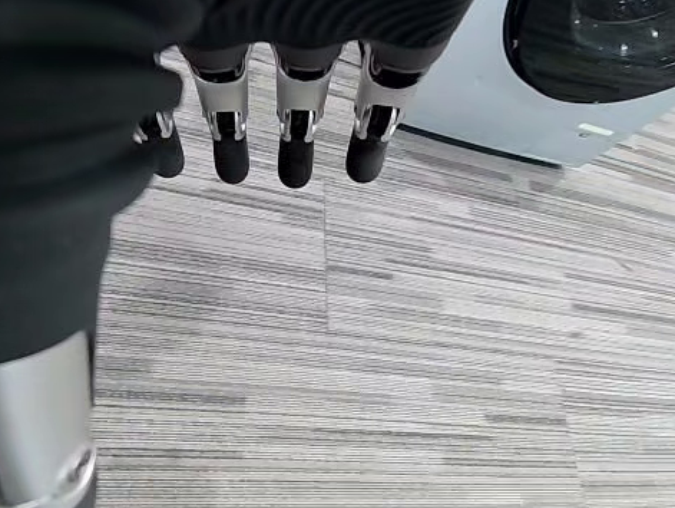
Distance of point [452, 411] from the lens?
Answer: 73.6 cm.
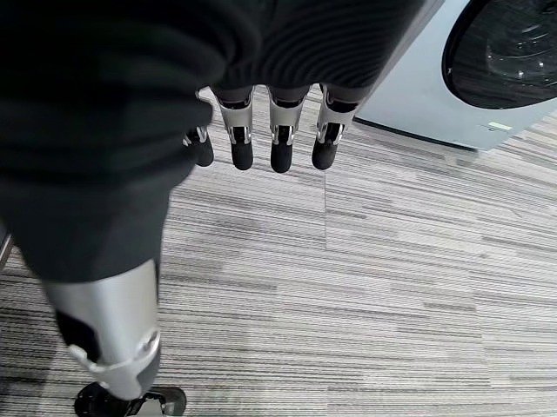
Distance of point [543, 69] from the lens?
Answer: 64.2 cm.
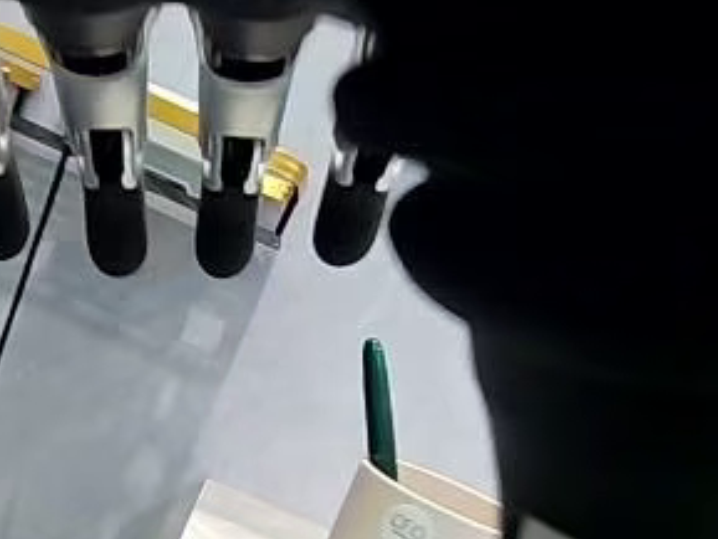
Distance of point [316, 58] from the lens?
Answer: 65.1 cm.
